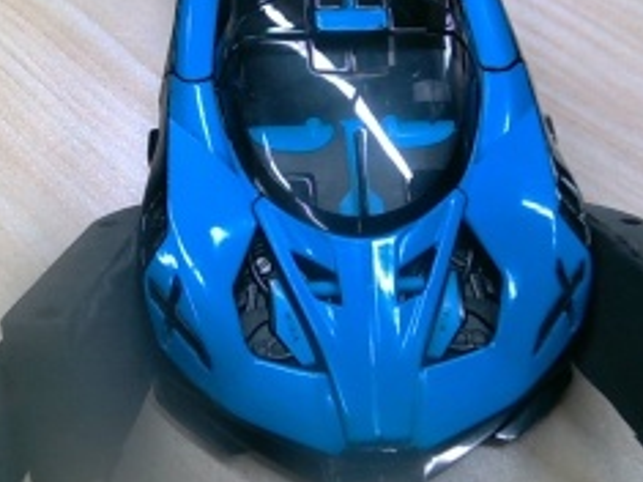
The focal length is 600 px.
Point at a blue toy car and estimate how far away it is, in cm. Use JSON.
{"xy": [362, 228], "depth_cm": 7.7}
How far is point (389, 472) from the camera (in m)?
0.070
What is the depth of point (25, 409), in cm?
6.2
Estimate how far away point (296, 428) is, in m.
0.071
